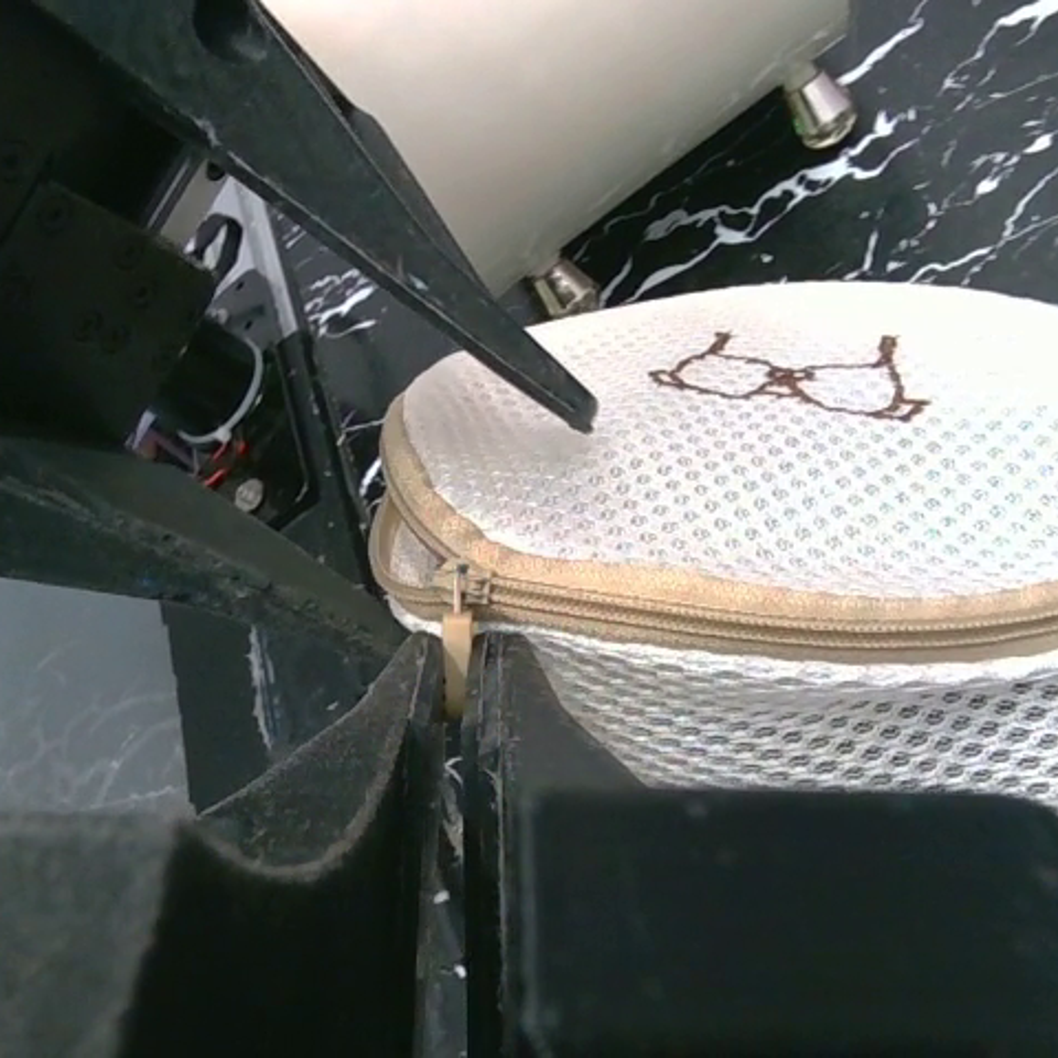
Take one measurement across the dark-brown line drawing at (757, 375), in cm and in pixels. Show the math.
Physical size ≈ 4.8 cm
Endpoints: (651, 374), (900, 378)
Size in the image = sqrt((900 - 651)^2 + (378 - 374)^2) = 249 px
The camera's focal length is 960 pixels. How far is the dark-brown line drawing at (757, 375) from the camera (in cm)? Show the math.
Depth = focal length * physical size / size in the image = 960 * 4.8 / 249 = 18.5 cm
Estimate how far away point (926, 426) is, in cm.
17.1
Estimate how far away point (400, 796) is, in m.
0.086
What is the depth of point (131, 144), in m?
0.148
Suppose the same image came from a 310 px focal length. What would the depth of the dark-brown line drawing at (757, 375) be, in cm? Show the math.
Depth = focal length * physical size / size in the image = 310 * 4.8 / 249 = 6.0 cm
